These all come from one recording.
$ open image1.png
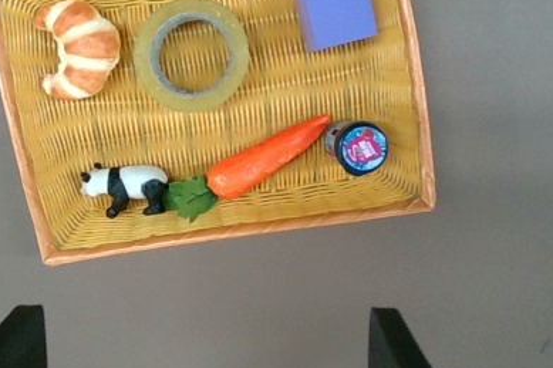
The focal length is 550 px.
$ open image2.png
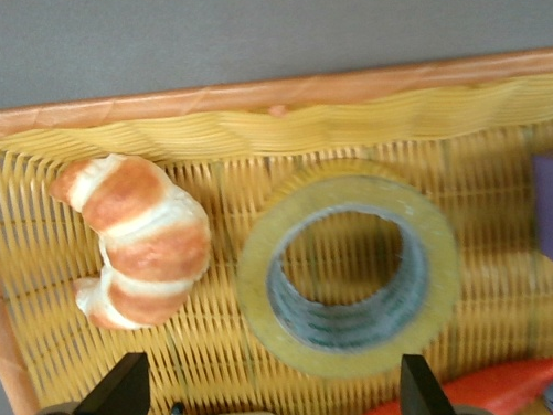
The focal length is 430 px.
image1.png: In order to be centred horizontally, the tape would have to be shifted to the right.
